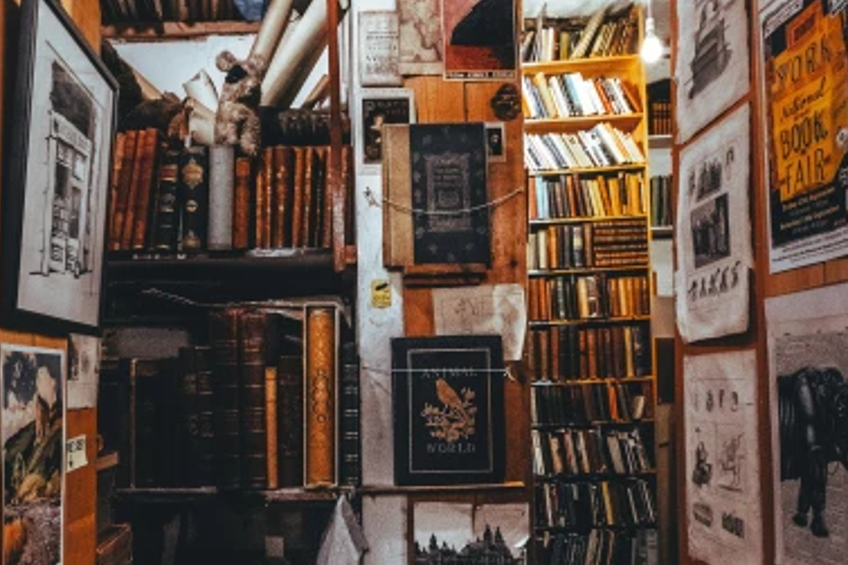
- Estimate depth: the leather-bound book at pixel <320, 397>.
- 1.76 meters
- The surface at <316, 329> is how far from the leather-bound book at pixel <320, 397>?
- 0.11 meters
- Depth estimate for the surface at <365, 334>, please.
- 1.81 meters
- Q: distance between the surface at <365, 334> and the surface at <509, 548>?
- 0.43 meters
- Please tell me the depth of the surface at <509, 548> as seen from the camera.
- 1.80 meters
